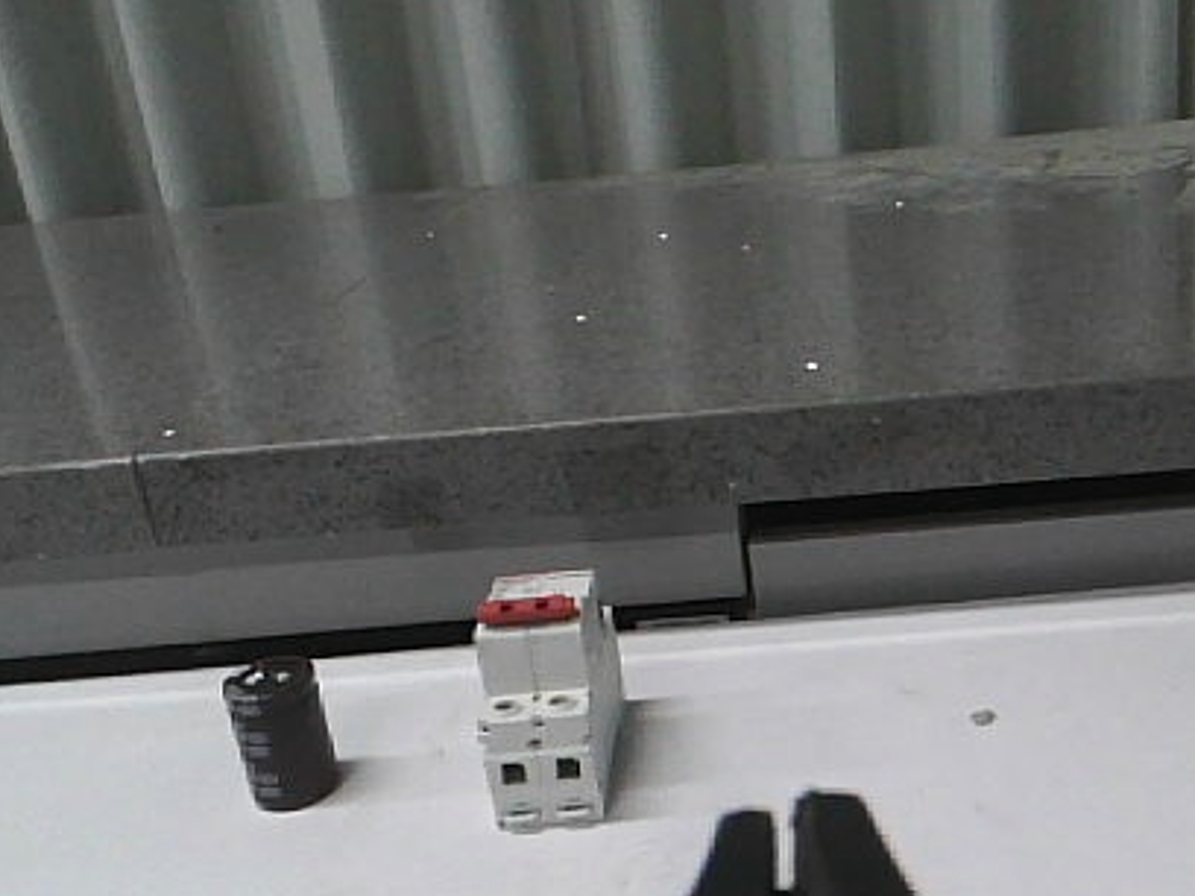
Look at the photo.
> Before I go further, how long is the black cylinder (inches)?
2.1 in
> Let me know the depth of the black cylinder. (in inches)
19.1 in
